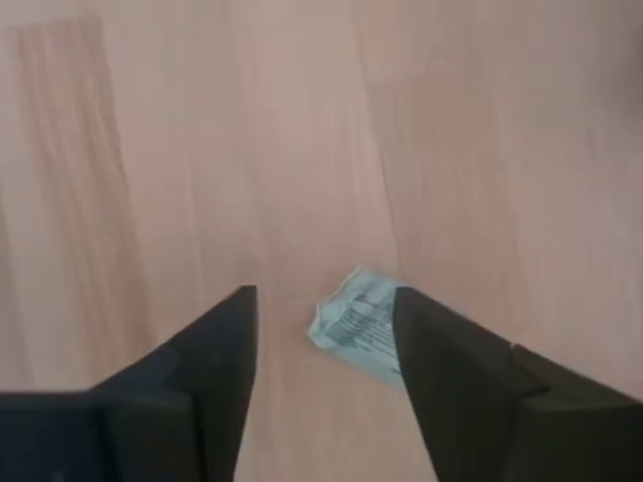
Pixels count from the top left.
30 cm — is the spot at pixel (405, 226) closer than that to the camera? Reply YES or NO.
YES
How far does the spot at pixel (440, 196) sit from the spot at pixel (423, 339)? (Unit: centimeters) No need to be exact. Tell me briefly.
Estimated: 9 cm.
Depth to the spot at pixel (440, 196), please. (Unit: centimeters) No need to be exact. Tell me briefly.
Estimated at 16 cm.
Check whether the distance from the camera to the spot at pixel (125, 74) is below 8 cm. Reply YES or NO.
NO
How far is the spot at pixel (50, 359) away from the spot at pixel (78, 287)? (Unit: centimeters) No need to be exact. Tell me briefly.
Estimated: 3 cm.
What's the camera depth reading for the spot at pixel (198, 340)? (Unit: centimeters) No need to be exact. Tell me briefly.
Approximately 7 cm.
